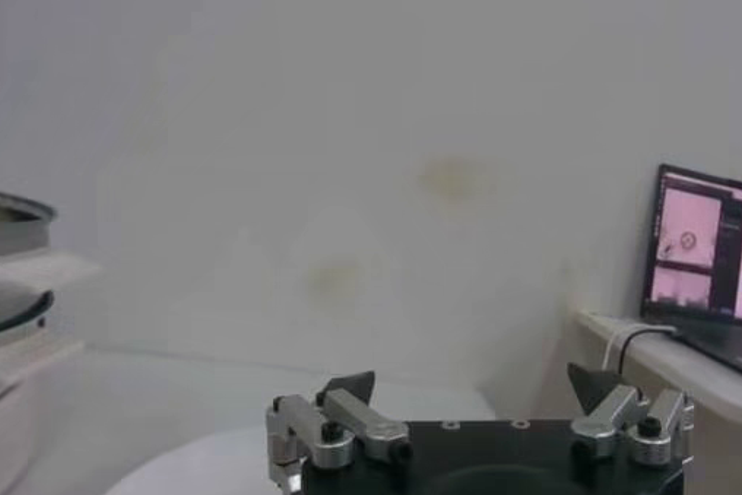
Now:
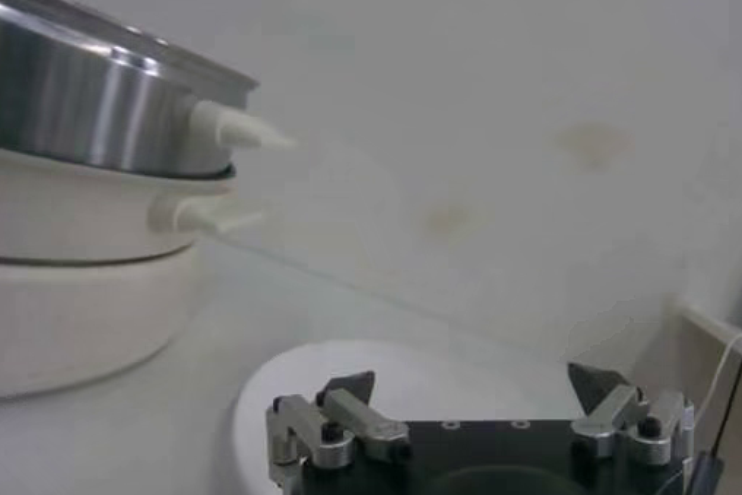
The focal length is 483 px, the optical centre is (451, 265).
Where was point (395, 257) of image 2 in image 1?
[284, 327]
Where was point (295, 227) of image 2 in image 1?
[176, 319]
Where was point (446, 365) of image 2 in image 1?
hidden
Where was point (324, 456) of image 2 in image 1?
on the gripper
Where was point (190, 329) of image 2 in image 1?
[46, 464]
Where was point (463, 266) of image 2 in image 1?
[354, 320]
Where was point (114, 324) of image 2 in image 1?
out of view
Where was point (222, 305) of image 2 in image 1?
[91, 426]
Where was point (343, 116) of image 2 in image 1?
[200, 203]
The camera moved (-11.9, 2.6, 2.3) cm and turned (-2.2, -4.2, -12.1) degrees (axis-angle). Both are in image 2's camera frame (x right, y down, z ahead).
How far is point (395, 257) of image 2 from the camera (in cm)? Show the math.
Same point in image 1: (284, 327)
Lens distortion: small
Without the rotation = (284, 327) rotated by (2.2, 4.2, 12.1) degrees = (316, 275)
Disparity in x = 316 − 395 = -79 px
Pixels from centre = 316 − 451 = -135 px
Depth = (focal length × move right − pixels from centre × move ahead) ÷ disparity = (483 × (-11.9) − (-135) × 2.3) ÷ (-79) = (-5747.7 − (-310.5)) ÷ (-79) = -5437.2 ÷ (-79) = 68.8 cm
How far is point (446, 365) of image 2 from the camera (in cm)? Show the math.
Same point in image 1: hidden, so can't triangulate
Depth ≈ 52.1 cm
